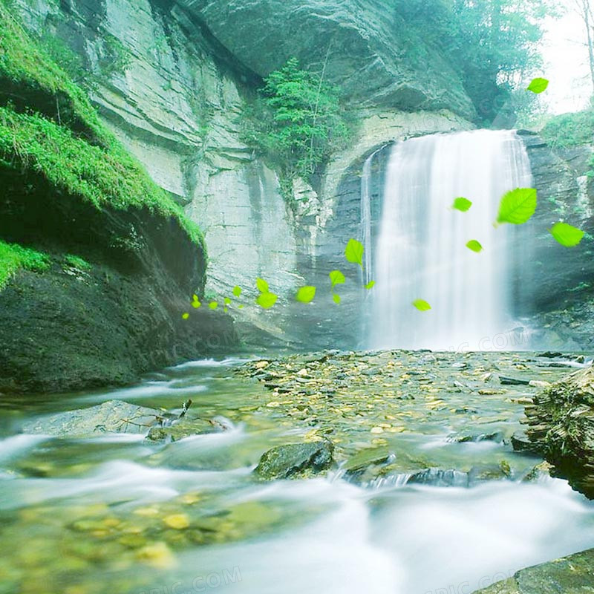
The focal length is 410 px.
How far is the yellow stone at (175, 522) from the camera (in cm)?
182.7
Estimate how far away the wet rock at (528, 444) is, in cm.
233.4
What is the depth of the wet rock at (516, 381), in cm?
479.3
